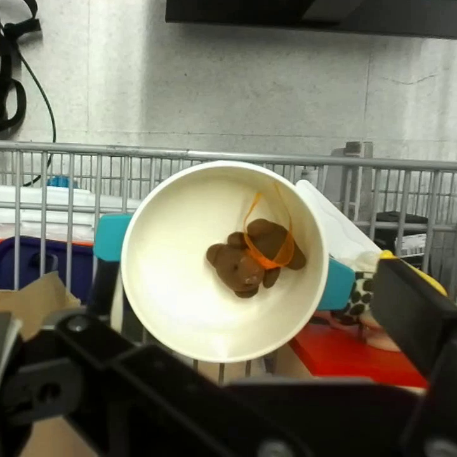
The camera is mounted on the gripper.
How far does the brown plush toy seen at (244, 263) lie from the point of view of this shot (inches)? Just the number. 12.1
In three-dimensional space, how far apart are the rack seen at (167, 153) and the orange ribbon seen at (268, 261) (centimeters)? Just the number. 10.3
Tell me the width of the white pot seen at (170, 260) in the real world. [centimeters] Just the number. 12.5
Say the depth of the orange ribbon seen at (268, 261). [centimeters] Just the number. 30.8
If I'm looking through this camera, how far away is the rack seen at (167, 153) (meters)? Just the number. 0.329
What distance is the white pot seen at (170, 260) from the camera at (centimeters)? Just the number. 31.6
